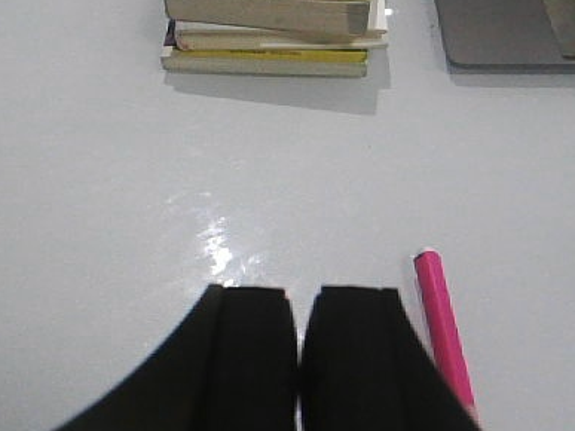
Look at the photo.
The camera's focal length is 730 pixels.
Checking: how far is the pink marker at <444, 326> from the spot at pixel <409, 302> (millimeters)? Roughly is fine. Number only.

32

Which is the closer of the two, the spot at pixel <409, 302> or the spot at pixel <406, 324>?

spot at pixel <406, 324>

How far off is the pink marker at <444, 326> from whoever took this picture (millimeters)? Roughly is fine. Number only.

400

how about the spot at pixel <138, 127>, is it farther than 1000 millimetres from the camera

Nope

What's the z-distance of the spot at pixel <45, 165> from the camera (millimeters)? Roughly is fine. Number only.

491

